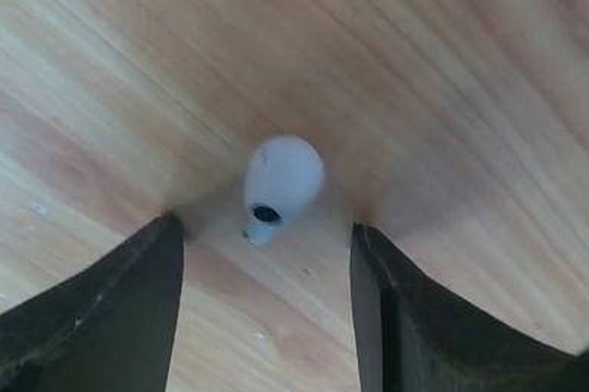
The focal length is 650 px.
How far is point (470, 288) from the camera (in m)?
0.163
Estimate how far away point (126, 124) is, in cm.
13.1
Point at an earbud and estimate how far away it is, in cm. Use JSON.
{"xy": [284, 169], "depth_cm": 12.5}
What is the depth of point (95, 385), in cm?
8.0
